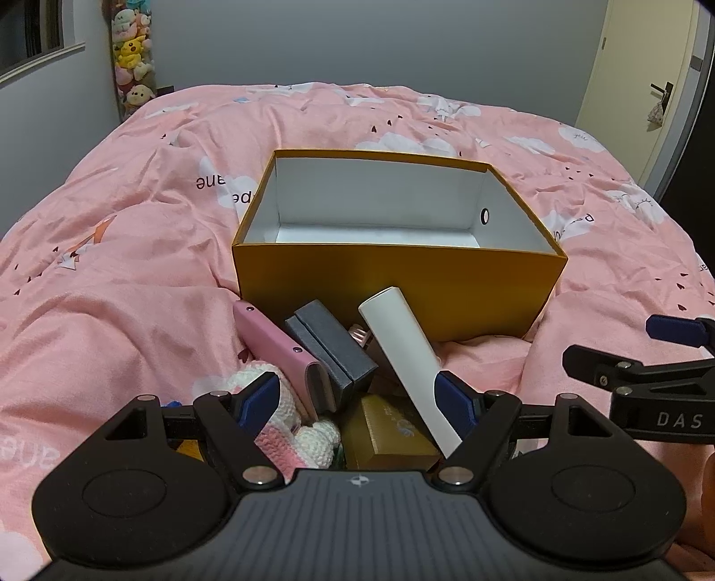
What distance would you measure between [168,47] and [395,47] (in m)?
1.398

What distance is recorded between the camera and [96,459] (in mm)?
51

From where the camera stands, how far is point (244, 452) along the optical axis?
0.223ft

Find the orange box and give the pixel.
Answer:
(462, 290)

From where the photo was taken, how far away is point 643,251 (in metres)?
0.349

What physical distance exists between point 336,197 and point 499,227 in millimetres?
218

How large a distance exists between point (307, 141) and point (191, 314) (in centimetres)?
37.7

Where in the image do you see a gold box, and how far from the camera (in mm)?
(393, 431), 219 mm

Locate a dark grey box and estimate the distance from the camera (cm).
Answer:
(333, 347), 23.4 cm

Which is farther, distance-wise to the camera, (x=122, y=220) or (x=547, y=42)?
(x=547, y=42)

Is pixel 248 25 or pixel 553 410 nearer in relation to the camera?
pixel 553 410

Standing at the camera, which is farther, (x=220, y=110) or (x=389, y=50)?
(x=389, y=50)

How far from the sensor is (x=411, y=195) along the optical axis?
0.440 metres

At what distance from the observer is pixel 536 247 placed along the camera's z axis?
1.011ft

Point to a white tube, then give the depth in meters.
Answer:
(405, 353), 0.220 meters

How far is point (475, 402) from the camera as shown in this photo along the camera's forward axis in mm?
104

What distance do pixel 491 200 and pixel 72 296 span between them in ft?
1.548

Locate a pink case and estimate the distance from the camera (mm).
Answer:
[279,347], 221 mm

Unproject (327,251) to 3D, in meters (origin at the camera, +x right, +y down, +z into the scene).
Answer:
(-0.024, -0.036, 0.253)

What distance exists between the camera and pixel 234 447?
0.229ft

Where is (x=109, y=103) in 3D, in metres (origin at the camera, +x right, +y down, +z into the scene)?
(-1.486, -1.163, 1.300)

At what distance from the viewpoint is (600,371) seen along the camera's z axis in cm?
13.3
